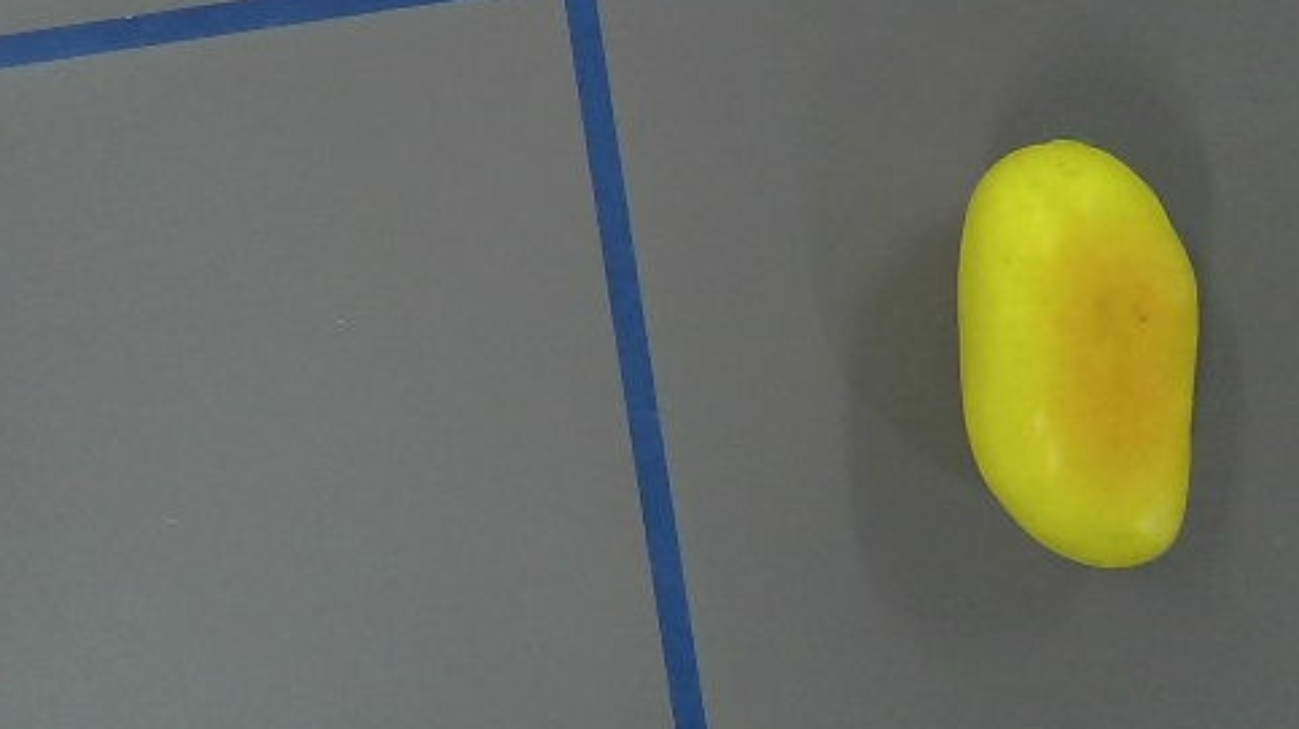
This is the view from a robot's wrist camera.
Please tell me how long the mango is.
A) 12.1 centimetres
B) 21.8 centimetres
A

